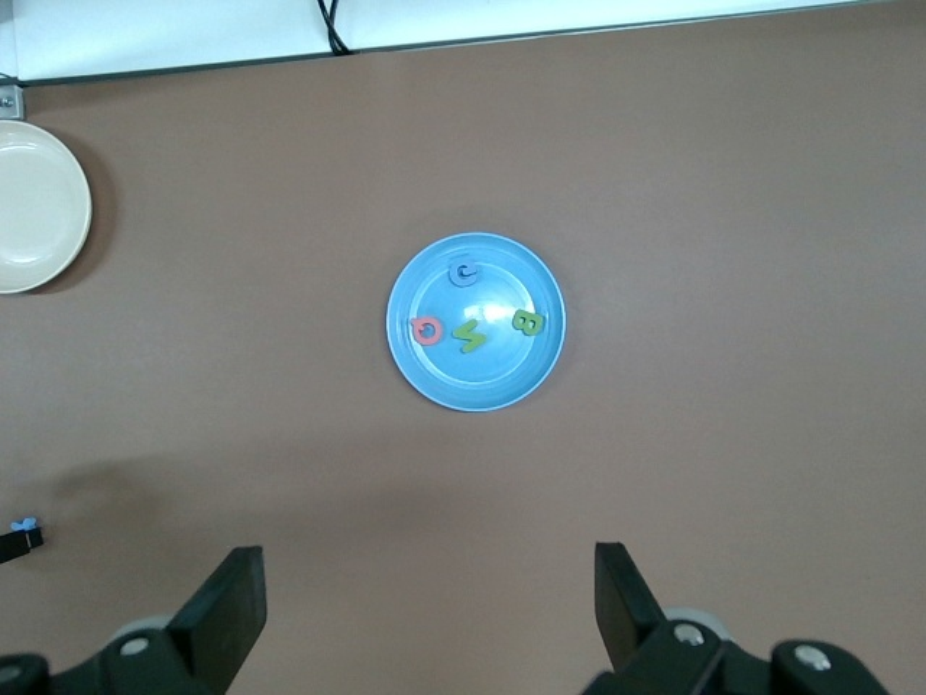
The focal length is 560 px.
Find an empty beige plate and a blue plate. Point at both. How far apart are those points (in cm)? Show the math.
Empty beige plate: at (31, 203), depth ≈ 66.1 cm
Blue plate: at (501, 384), depth ≈ 63.3 cm
Offset in the image plane ≈ 59.7 cm
Depth offset = 66.1 − 63.3 = 2.8 cm
Straight-line distance = √(offset in the image plane² + depth offset²) = √(59.7² + 2.8²) = 59.8 cm
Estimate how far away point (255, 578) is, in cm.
14.4
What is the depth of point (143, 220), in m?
0.661
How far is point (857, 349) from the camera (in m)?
0.633
